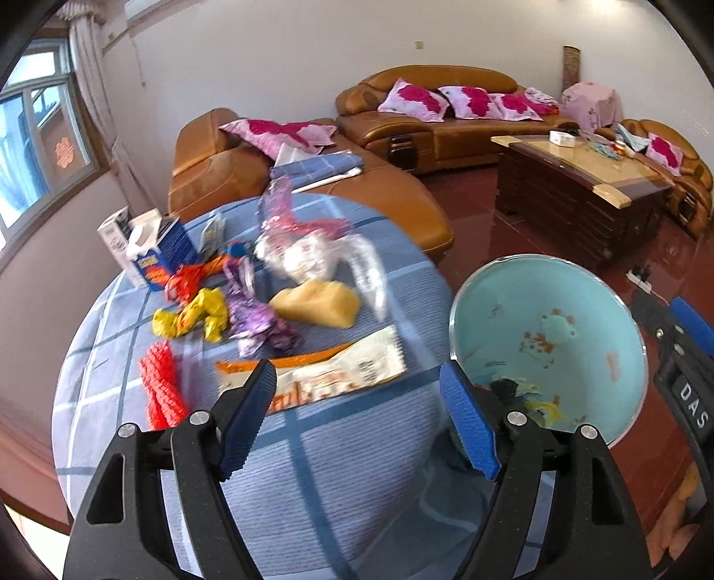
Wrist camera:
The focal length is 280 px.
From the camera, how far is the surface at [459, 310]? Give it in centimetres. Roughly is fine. It's 24 cm away.
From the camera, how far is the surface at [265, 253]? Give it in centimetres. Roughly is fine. It's 28 cm away.
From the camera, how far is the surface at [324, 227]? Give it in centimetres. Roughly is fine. It's 30 cm away.
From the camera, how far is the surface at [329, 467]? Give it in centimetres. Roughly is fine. It's 14 cm away.
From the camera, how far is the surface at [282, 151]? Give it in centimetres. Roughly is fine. It's 117 cm away.
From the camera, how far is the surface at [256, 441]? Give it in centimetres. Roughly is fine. It's 17 cm away.
